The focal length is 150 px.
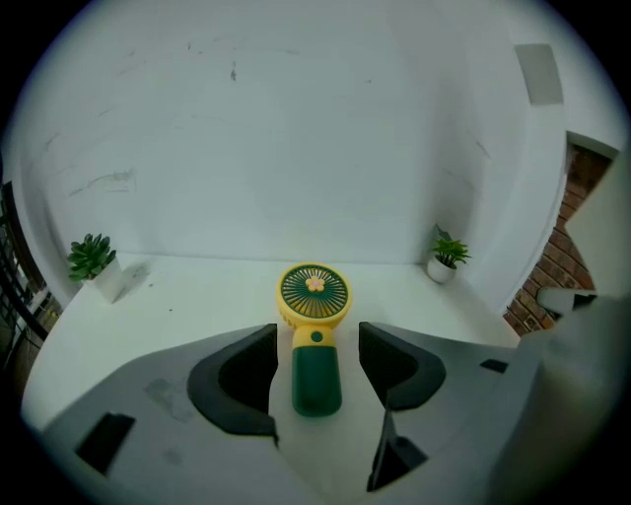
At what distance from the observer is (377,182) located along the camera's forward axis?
0.641ft

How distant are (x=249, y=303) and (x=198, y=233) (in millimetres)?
130

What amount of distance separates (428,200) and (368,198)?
128mm

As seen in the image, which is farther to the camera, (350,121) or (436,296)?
(436,296)

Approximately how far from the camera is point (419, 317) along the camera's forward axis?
0.182 m

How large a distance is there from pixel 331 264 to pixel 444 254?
230 millimetres

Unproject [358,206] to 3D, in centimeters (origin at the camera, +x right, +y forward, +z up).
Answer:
(6.1, 21.0, 6.9)

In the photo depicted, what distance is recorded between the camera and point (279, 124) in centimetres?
13.7

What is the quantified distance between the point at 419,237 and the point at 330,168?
222 millimetres

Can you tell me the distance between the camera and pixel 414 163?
0.186 metres

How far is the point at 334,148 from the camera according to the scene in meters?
0.163

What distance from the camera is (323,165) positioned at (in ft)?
0.564

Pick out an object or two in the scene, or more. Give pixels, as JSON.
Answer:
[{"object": "fan", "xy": [314, 297]}]

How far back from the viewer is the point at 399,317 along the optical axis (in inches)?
7.05

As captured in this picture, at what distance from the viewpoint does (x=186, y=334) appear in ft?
0.356

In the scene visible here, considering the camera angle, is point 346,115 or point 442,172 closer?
point 346,115

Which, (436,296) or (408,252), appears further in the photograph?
(408,252)

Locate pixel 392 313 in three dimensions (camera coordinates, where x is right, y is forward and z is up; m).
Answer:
(0.104, 0.183, -0.082)
